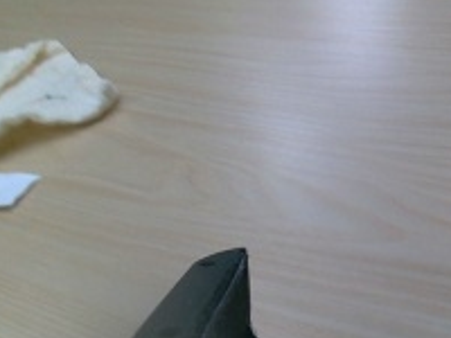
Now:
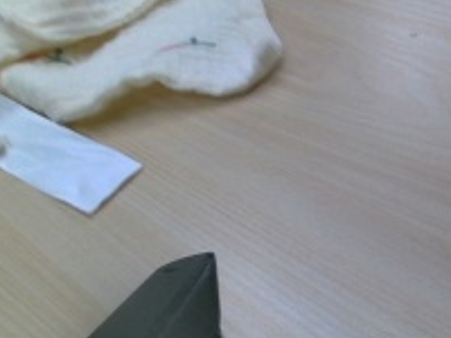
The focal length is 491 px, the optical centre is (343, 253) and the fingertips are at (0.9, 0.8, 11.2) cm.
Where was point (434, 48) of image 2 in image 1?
[250, 150]
